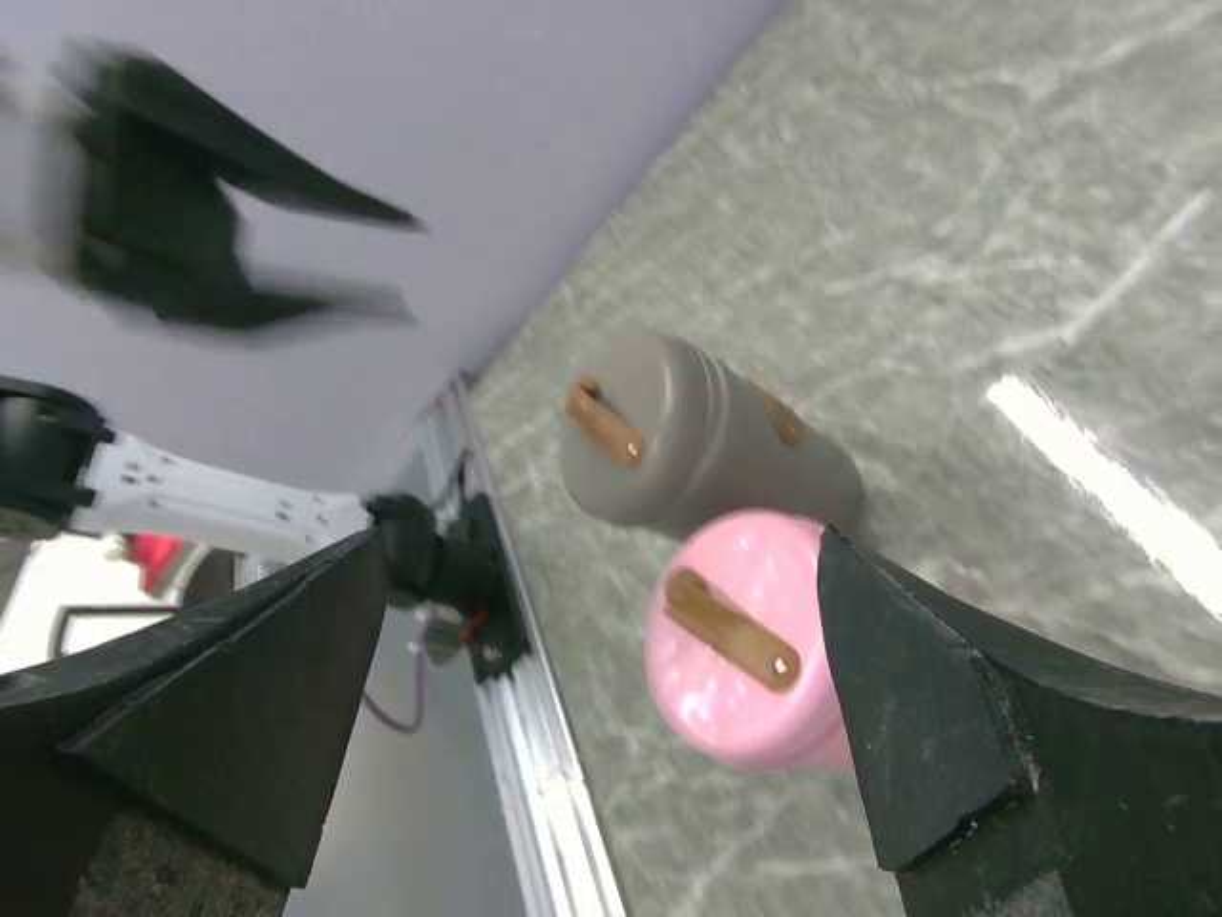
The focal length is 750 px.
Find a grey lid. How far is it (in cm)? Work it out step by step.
Pixel: (652, 377)
Endpoints: (597, 515), (672, 338)
Apparent span = √((672 − 597)² + (515 − 338)²) = 192 px
Real span ≈ 10.1 cm
Distance = focal length × real span / apparent span = 750 × 10.1 / 192 = 39.5 cm
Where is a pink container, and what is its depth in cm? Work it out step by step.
Pixel: (753, 702)
Endpoints: (724, 517), (755, 768)
Apparent span = √((755 − 724)² + (768 − 517)²) = 253 px
Real span ≈ 10.6 cm
Distance = focal length × real span / apparent span = 750 × 10.6 / 253 = 31.4 cm
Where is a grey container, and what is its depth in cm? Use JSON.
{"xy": [676, 444], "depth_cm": 37.5}
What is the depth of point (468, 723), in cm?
67.8
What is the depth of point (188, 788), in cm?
8.3
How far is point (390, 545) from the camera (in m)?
0.627
